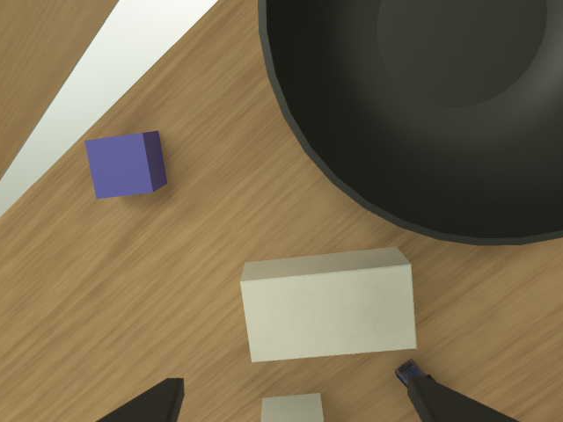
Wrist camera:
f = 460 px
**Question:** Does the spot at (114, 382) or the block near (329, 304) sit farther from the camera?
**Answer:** The more distant is the spot at (114, 382).

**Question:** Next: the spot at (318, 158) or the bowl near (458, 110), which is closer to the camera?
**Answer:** The spot at (318, 158) is nearer the lens.

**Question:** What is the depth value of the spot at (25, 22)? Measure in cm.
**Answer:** The spot at (25, 22) sits about 86.1 cm away.

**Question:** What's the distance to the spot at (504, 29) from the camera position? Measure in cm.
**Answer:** 22.1 cm, roughly.

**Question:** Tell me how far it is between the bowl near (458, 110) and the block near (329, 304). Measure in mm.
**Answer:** It comes to 111 mm.

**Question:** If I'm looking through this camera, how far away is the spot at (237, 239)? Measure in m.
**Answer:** The camera is 0.247 m from the spot at (237, 239).

